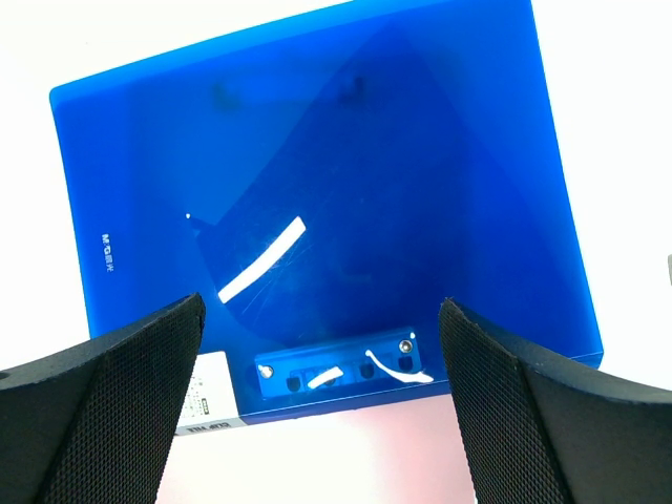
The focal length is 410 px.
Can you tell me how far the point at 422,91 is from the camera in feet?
0.82

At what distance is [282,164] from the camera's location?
0.26m

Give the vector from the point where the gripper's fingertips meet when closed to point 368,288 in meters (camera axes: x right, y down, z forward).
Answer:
(0.026, 0.003, 0.102)

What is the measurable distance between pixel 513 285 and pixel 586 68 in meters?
0.14

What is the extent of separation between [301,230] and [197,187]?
7.3 cm

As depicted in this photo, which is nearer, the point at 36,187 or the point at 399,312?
the point at 399,312

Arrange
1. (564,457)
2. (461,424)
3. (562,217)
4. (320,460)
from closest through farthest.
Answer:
(564,457) → (461,424) → (562,217) → (320,460)

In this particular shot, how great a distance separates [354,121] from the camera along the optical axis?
0.830 feet

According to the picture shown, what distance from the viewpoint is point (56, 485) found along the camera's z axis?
7.4 centimetres

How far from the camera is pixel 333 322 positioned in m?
0.25

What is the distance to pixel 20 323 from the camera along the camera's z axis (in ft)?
0.93

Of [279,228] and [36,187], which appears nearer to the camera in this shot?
[279,228]

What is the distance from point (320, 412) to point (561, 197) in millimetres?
197

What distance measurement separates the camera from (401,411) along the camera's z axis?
0.848ft

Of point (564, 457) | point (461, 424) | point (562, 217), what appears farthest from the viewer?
point (562, 217)

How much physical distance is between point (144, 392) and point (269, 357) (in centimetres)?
15.4

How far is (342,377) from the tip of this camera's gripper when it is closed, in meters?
0.12

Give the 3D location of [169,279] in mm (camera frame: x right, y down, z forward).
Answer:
(-106, 16, 264)

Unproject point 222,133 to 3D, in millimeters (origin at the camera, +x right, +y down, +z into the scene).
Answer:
(-72, -77, 262)

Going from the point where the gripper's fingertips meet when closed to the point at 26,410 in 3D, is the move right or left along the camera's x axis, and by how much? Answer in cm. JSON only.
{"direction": "left", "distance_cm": 4.3}

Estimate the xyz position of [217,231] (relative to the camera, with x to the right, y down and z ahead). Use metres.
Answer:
(-0.074, -0.015, 0.261)

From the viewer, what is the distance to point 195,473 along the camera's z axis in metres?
0.27

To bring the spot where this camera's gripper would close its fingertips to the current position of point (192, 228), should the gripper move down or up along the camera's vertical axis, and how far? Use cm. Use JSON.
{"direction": "up", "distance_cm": 3.5}

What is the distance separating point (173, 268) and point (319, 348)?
4.20 inches

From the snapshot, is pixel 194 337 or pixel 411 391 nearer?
pixel 194 337

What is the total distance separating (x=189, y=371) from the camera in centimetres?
13.7

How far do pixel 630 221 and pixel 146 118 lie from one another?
0.31m
